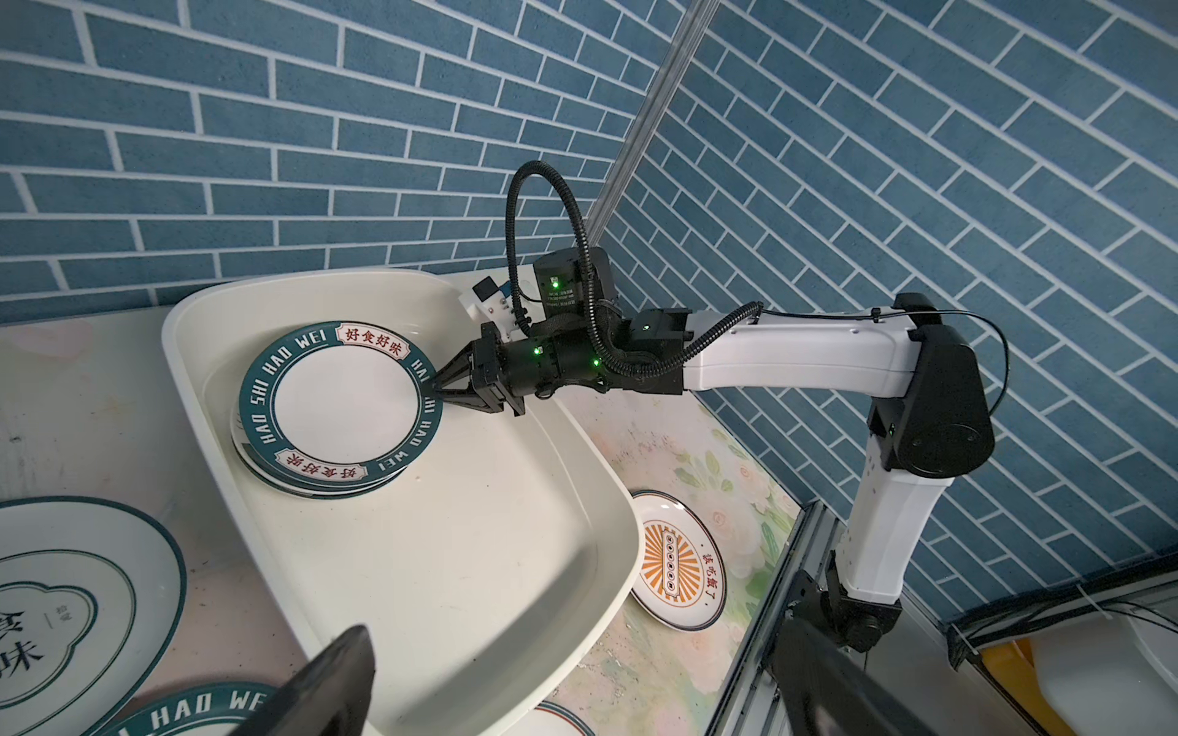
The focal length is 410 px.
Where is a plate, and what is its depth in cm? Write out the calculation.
Position in the image: (681, 589)
Opposite edges: (679, 500), (679, 629)
Apparent size = 629 − 500 = 129 px
Physical size ≈ 16.7 cm
Depth = focal length × physical size ÷ apparent size = 410 × 16.7 ÷ 129 = 53.1 cm
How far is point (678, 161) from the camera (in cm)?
82.8
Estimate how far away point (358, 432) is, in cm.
45.6
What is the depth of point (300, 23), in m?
0.395
